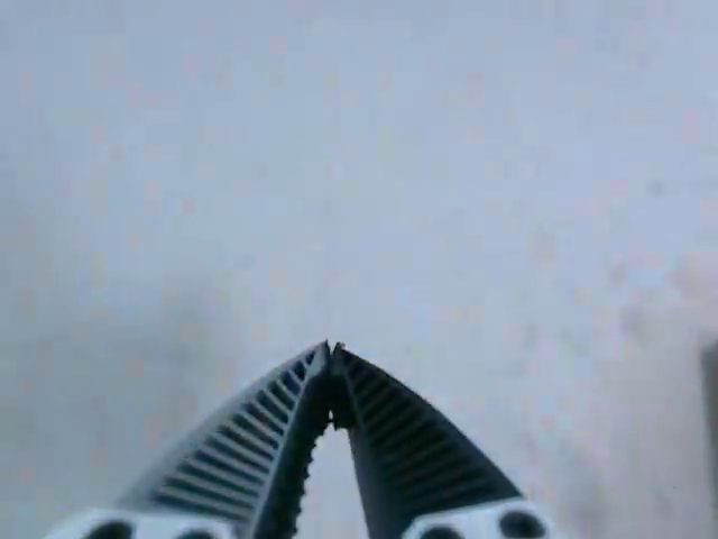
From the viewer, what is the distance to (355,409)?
0.351ft

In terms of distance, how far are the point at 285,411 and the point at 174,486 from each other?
25 millimetres

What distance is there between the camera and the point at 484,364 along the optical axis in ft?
0.583

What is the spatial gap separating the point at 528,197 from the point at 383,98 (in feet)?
0.225

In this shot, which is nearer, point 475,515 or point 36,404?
point 475,515

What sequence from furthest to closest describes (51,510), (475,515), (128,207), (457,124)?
(457,124) > (128,207) > (51,510) > (475,515)

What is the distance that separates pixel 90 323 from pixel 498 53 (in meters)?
0.187

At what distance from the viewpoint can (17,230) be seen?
175 mm

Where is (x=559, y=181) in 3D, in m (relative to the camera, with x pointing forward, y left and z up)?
(0.199, -0.083, 0.032)

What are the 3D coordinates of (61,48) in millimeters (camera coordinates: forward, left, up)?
(194, 108, 81)

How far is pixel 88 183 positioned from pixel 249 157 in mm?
57

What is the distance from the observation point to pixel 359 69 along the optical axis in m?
0.204

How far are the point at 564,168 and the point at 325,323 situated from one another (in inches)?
4.42

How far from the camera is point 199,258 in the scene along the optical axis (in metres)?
0.178

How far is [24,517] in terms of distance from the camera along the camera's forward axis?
15.4cm

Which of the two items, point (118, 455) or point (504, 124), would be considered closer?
point (118, 455)

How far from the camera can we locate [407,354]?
176mm

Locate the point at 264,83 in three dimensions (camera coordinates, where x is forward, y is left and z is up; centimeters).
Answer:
(19.8, 3.2, 6.9)

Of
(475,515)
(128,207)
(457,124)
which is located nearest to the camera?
(475,515)

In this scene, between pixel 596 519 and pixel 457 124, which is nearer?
pixel 596 519

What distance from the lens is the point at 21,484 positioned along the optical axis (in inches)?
6.14

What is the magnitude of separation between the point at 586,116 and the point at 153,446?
20.3 cm

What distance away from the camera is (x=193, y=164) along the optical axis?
0.187 metres
